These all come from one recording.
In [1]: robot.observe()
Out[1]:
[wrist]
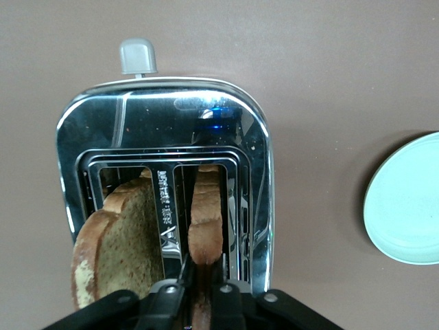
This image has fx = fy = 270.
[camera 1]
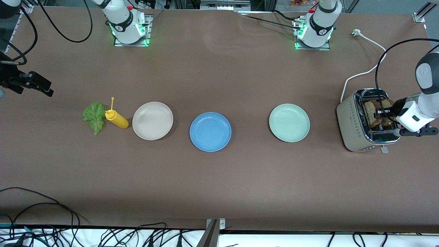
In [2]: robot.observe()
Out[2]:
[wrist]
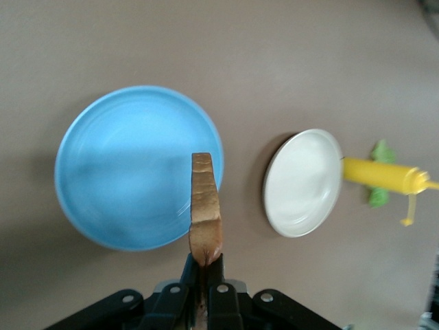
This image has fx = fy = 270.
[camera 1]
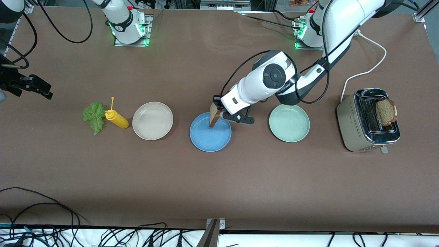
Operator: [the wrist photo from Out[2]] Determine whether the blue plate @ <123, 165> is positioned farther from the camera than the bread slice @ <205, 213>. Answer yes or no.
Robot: Yes
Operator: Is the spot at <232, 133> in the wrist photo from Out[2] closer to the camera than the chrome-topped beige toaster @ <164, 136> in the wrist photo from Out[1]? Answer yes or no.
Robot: No
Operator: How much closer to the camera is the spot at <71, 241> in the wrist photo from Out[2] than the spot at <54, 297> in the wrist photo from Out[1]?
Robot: 13.3 cm
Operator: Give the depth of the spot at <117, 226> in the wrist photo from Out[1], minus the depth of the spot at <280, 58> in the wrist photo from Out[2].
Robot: -25.3 cm
